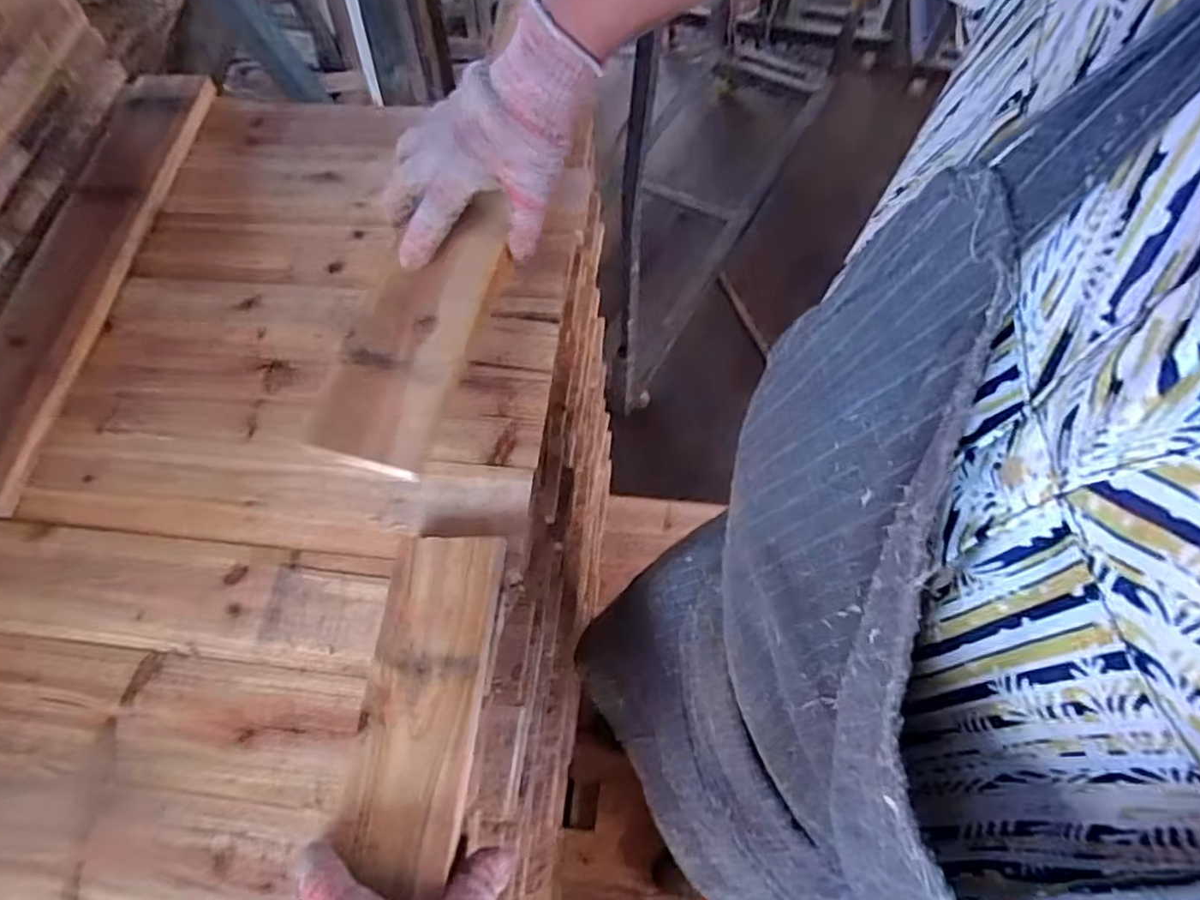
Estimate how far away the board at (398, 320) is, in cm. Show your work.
Opposite edges: (487, 193), (368, 470)
Real span ~ 20.8 cm
Span in the image = sqrt((487 - 368)**2 + (470 - 193)**2) = 301 px
Focal length ~ 640 px
Depth = focal length * real span / span in the image = 640 * 20.8 / 301 = 44.2 cm
